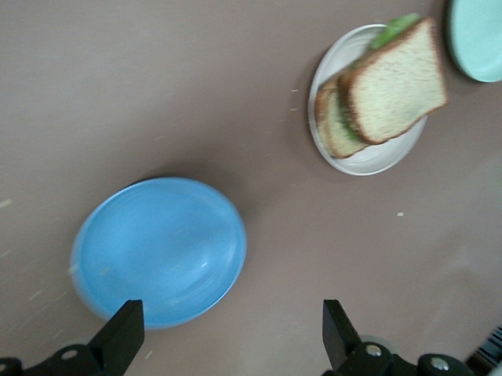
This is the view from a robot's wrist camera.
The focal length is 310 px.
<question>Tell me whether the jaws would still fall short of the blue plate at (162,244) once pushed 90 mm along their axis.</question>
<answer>yes</answer>
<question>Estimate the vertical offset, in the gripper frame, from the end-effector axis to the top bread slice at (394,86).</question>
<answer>6.9 in up</answer>
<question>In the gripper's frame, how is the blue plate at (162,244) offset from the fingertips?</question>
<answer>4.1 in to the left; 1.0 in down; 8.6 in forward</answer>
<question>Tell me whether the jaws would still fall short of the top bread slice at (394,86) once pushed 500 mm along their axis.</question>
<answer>no</answer>
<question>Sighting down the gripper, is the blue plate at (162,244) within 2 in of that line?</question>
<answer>no</answer>
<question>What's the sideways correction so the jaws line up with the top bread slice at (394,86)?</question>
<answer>7.4 in to the right</answer>
